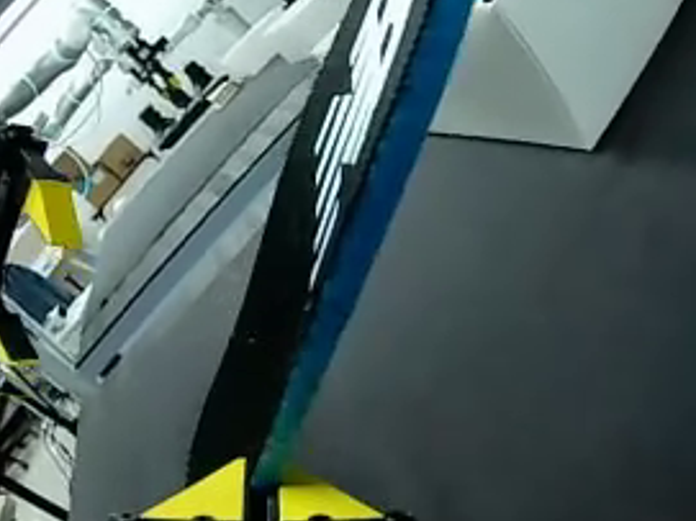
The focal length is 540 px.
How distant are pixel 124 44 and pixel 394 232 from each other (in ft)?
4.106

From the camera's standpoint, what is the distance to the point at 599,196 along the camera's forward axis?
349mm

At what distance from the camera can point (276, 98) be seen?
1.420 meters

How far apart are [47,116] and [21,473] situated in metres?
2.930

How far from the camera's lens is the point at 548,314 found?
1.047 feet

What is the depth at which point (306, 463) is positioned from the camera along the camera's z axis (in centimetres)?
38.1

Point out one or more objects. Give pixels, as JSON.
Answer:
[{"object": "black foam insole", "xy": [355, 173]}]

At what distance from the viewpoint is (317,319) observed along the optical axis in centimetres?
8.9

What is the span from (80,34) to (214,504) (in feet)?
5.157

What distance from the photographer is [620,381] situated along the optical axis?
253 millimetres

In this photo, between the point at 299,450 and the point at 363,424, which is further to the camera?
the point at 299,450

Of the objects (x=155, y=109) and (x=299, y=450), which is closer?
(x=299, y=450)

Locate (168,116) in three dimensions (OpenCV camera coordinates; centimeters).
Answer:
(-136.1, -112.0, 388.4)

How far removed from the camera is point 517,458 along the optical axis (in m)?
0.268

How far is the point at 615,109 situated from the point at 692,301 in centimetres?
19.6

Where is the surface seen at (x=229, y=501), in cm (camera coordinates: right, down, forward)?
(-2.0, 4.4, 9.0)

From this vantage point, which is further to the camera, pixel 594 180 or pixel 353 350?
pixel 353 350

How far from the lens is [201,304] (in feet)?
2.516
